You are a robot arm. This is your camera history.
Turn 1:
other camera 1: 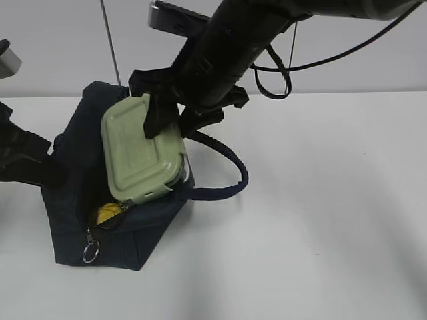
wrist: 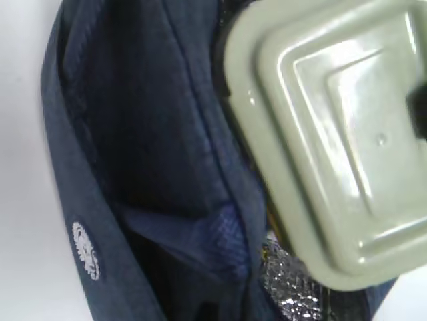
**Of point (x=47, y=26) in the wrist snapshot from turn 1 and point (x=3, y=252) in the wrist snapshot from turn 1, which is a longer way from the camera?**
point (x=47, y=26) in the wrist snapshot from turn 1

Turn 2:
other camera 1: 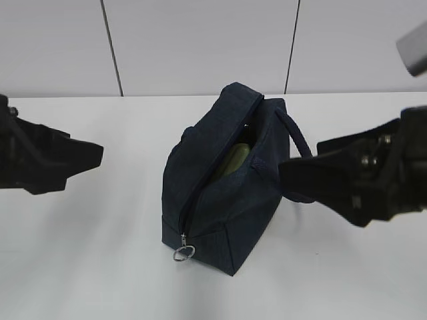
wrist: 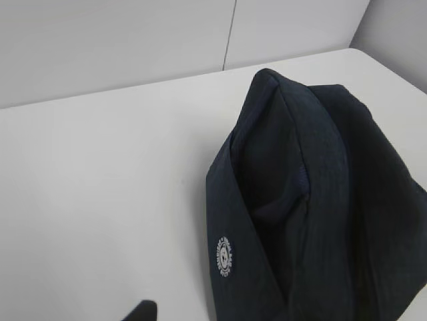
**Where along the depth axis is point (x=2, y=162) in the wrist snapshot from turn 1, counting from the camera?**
10.2 inches

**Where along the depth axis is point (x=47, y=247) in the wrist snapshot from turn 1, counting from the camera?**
10.2 inches

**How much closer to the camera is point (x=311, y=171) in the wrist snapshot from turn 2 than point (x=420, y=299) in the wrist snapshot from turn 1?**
6.0 inches

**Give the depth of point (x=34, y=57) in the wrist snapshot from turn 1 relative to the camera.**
11.1 inches

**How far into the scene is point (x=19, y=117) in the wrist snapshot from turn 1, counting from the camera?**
10.6 inches

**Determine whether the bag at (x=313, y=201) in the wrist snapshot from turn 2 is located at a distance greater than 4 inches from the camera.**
yes

